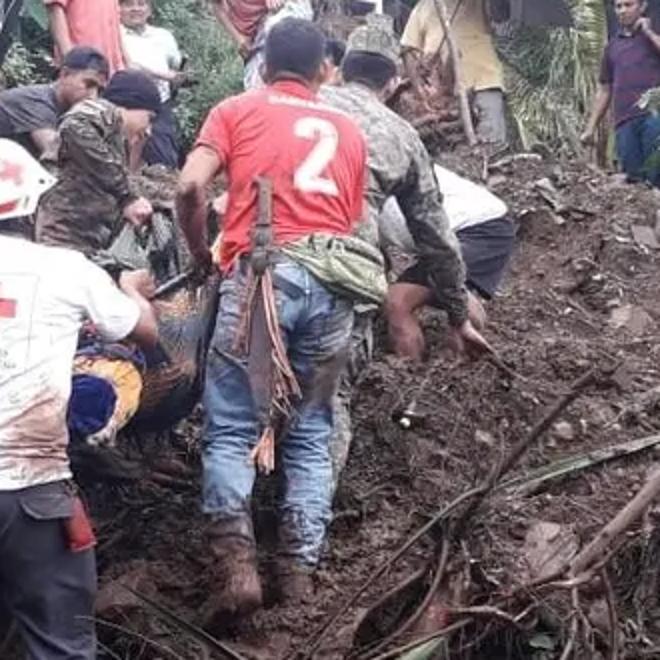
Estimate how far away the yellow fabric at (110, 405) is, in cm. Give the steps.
Opposite edges: (100, 356), (100, 444)
Physical size ≈ 31.2 cm
Size in the image = 444 - 356 = 88 px
Focal length ≈ 1660 px
Distance = focal length · physical size / size in the image = 1660 · 31.2 / 88 = 588.5 cm
